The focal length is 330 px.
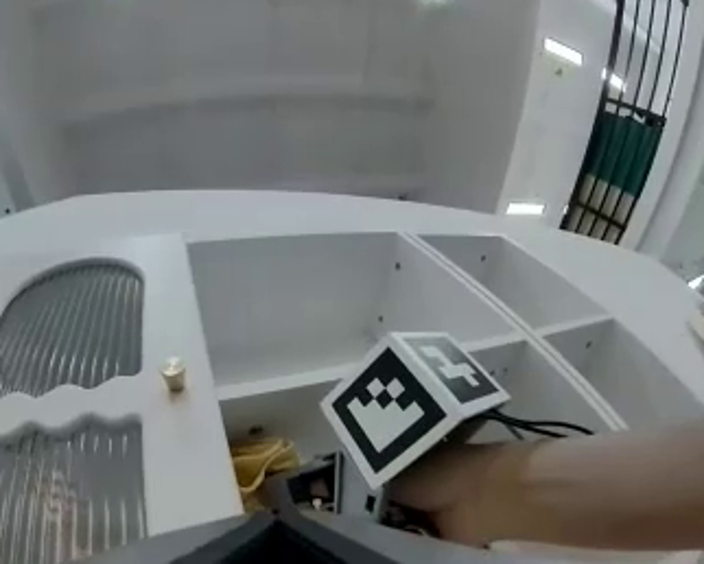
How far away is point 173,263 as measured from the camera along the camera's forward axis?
38.1 cm

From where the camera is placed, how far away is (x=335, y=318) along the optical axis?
0.66 m

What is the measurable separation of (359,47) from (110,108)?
2.68 m

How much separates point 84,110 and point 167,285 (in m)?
3.66

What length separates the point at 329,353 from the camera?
64.0 cm

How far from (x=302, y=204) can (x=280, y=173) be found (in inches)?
101.90

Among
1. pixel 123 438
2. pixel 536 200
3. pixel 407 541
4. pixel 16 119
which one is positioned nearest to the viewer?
pixel 407 541

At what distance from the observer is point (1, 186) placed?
1.92m

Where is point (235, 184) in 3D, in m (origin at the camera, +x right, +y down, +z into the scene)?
(-1.288, -1.152, 3.606)

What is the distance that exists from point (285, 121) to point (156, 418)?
12.714ft

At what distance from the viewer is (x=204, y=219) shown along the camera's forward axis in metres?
1.21

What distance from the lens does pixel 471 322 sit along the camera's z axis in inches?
19.91

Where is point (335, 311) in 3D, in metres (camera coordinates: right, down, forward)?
(-0.031, 0.058, 0.654)

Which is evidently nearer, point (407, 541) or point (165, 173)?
point (407, 541)

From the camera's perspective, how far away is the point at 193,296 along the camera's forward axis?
0.33 metres

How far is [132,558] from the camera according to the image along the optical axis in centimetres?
5.1

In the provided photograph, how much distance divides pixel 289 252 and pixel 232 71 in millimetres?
3454

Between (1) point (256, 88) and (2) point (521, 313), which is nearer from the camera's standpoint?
(2) point (521, 313)

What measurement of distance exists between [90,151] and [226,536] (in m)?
3.98

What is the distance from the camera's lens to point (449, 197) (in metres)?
4.75

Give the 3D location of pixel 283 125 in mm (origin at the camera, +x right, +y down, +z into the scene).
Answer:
(-698, -1762, 3545)

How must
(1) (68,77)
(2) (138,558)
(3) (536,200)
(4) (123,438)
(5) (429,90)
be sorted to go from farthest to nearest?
(3) (536,200), (5) (429,90), (1) (68,77), (4) (123,438), (2) (138,558)

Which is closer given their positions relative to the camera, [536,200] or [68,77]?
[68,77]
